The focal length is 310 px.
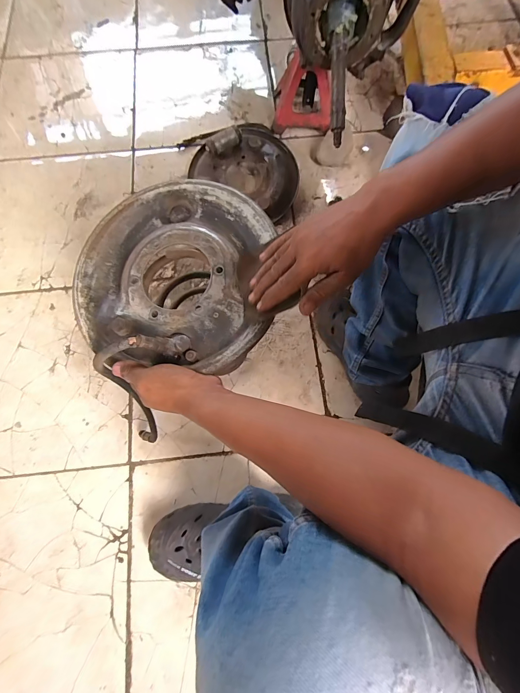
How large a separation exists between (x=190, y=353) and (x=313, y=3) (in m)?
0.608

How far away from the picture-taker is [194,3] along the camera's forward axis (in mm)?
1019

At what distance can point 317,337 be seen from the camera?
707 millimetres

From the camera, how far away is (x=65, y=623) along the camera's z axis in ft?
1.802

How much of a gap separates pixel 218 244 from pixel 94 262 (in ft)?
0.554

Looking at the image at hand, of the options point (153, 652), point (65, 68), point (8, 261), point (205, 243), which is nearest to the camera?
point (205, 243)

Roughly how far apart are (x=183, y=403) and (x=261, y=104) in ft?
3.171

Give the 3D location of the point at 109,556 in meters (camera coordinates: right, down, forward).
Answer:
(-0.276, 0.386, 0.579)

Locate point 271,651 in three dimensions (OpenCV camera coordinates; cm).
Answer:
(0.6, 16.1, 16.6)

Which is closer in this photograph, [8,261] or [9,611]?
[9,611]

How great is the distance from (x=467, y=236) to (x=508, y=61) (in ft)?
2.382

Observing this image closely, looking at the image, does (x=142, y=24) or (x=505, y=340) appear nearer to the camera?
(x=505, y=340)

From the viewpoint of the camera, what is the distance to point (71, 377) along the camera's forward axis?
67.2cm

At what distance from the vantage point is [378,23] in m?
0.551

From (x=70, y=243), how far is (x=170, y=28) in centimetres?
79.3

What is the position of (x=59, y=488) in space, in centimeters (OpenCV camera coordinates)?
(-38.9, 27.5, 61.0)

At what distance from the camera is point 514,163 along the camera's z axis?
0.266 meters

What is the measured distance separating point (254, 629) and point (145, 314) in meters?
0.330

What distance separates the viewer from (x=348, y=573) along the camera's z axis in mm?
203

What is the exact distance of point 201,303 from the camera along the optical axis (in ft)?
1.291

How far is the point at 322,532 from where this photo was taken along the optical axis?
24.3 centimetres

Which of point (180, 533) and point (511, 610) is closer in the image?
point (511, 610)

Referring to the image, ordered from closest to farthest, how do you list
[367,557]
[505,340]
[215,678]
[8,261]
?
[215,678] < [367,557] < [505,340] < [8,261]
